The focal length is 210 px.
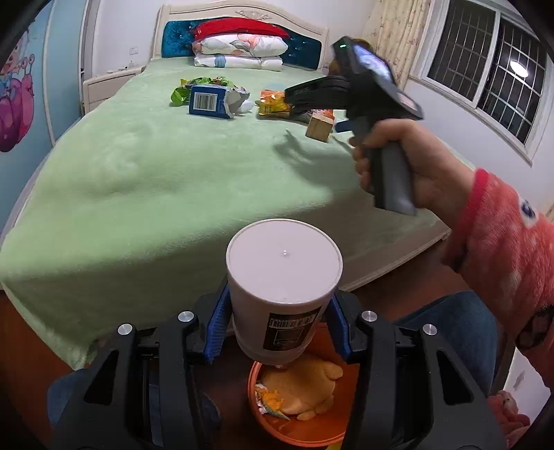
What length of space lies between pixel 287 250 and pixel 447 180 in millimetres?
155

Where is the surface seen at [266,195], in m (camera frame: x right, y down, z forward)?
(-0.012, -0.029, 0.206)

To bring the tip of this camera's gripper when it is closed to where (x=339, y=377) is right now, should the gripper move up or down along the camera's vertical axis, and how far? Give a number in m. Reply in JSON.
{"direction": "down", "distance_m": 0.318}

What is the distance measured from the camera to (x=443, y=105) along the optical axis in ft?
4.39

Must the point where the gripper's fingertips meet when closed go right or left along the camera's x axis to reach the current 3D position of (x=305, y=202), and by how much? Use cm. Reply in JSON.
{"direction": "right", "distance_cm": 2.8}

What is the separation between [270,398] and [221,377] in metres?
0.16

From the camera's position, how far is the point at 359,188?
0.786ft

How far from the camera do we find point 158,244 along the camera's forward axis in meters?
0.16

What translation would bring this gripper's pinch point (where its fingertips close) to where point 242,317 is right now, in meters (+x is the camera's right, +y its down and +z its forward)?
(-0.014, 0.003, -0.049)

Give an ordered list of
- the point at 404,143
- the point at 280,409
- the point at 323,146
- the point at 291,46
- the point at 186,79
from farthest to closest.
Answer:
the point at 291,46 > the point at 186,79 > the point at 280,409 > the point at 323,146 > the point at 404,143

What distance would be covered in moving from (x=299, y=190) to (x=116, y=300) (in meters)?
0.24

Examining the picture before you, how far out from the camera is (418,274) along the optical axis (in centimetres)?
85.0

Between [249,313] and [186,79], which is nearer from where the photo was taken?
[249,313]

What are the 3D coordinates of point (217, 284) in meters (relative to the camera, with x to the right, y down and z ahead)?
(-0.071, 0.069, 0.237)

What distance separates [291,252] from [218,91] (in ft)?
0.95

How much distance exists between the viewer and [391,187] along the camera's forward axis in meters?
0.16

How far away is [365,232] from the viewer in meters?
0.31

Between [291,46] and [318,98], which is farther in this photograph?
[291,46]

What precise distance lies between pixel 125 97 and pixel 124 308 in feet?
1.66

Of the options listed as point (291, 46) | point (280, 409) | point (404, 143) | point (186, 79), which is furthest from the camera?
point (291, 46)

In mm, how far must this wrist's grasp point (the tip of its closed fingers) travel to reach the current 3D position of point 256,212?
81

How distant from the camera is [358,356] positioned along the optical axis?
2.40 inches

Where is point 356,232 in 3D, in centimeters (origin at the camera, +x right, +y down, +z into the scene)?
(11.1, 0.9, 29.0)

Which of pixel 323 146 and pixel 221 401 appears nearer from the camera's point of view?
pixel 323 146

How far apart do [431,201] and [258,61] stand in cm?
160.8

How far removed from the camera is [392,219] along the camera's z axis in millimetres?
320

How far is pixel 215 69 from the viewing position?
1005 mm
